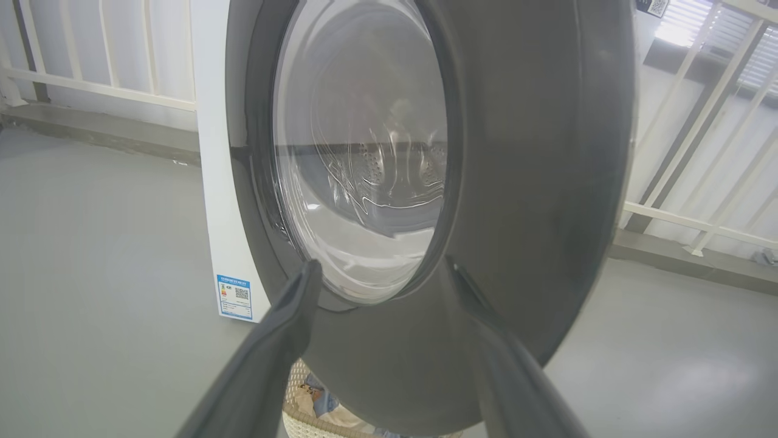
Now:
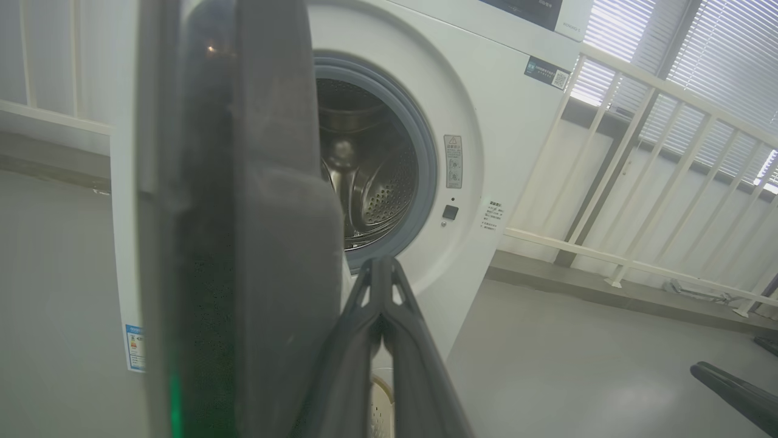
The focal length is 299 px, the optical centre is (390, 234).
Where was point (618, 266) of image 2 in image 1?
[701, 232]
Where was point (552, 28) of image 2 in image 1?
out of view
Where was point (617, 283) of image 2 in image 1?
[699, 252]
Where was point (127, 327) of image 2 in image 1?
[219, 277]
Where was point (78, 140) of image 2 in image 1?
[155, 116]
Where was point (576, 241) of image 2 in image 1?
[653, 203]
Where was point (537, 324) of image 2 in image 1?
[603, 291]
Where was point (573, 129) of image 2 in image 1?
[656, 76]
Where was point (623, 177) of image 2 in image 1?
[715, 131]
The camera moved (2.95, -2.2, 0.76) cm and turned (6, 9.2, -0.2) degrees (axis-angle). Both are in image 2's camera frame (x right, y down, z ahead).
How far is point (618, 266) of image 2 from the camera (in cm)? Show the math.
Match in image 1: (701, 232)
Lens distortion: too large to triangulate
Depth by eye ≈ 166.8 cm
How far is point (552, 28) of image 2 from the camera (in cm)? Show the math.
Match in image 1: out of view, so can't triangulate
Depth by eye ≈ 39.2 cm
